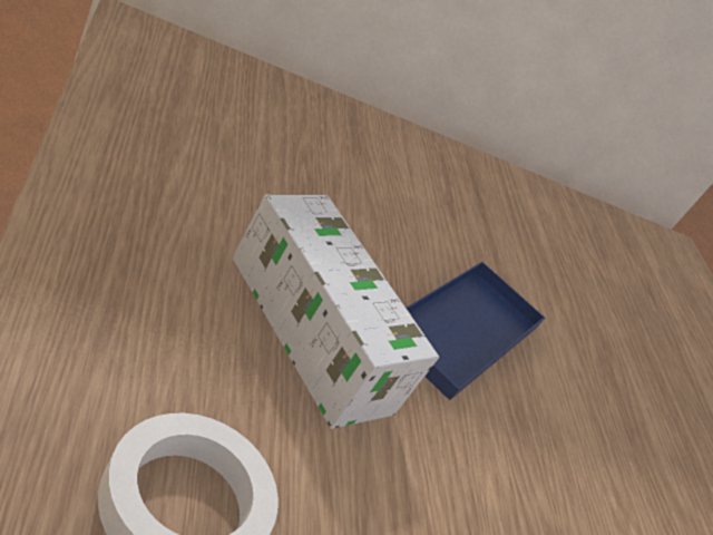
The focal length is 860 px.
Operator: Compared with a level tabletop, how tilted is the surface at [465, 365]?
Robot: 0 degrees.
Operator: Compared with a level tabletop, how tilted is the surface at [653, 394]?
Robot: 0 degrees.
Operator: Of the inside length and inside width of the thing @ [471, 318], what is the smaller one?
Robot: 9 cm.
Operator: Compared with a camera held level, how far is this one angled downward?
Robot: 34 degrees.
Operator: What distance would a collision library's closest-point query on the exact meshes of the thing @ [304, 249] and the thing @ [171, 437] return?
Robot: 9 cm.
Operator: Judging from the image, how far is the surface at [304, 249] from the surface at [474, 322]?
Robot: 24 cm.
